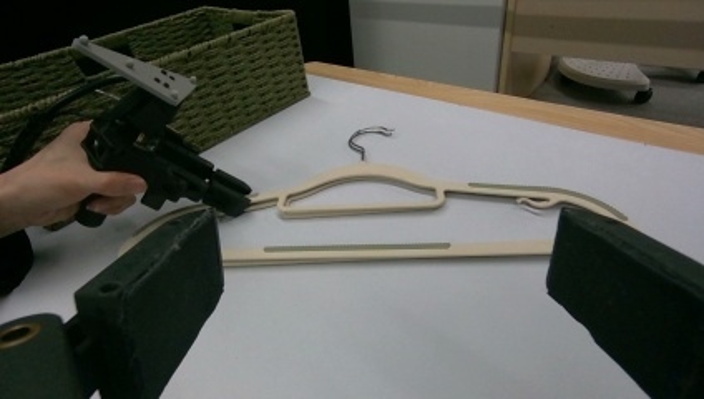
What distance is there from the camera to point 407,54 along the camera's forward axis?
5.358ft

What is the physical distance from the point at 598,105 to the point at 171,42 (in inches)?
67.53

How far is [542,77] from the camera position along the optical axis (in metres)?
1.80

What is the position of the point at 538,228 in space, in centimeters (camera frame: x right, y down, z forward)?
(14.8, 2.3, 28.4)

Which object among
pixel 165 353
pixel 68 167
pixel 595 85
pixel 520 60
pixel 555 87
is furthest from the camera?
pixel 555 87

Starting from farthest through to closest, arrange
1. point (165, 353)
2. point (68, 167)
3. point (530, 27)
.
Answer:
point (530, 27)
point (68, 167)
point (165, 353)

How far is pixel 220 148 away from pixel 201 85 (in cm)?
7.9

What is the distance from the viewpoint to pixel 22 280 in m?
0.32

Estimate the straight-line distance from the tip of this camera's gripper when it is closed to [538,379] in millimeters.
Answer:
158

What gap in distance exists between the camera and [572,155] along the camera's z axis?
351mm

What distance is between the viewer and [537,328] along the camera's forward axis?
0.22 meters

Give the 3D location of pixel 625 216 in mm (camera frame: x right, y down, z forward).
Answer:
(213, 14, 279)

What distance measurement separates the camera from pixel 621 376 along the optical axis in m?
0.19

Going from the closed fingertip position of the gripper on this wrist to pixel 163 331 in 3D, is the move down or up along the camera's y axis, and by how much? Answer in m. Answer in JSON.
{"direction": "down", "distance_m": 0.018}

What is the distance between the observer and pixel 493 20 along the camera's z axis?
4.426 ft

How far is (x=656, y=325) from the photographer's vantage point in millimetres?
66

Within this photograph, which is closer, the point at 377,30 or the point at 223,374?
the point at 223,374

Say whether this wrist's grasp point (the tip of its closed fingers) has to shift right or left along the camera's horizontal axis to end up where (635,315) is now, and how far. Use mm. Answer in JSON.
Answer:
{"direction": "right", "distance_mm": 47}

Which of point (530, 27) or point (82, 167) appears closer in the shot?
point (82, 167)

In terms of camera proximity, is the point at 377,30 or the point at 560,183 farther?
the point at 377,30

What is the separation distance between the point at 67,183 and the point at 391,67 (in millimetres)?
1620

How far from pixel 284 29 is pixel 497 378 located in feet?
1.55

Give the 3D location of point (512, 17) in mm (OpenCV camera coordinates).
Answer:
(597, -673, 1330)

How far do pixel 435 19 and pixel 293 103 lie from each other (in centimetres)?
118.5

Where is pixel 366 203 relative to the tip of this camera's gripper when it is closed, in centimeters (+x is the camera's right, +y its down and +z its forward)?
(0.5, -0.2, 22.6)

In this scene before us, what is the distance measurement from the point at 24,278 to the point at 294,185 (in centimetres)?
25.6

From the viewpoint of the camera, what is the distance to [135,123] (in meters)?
0.28
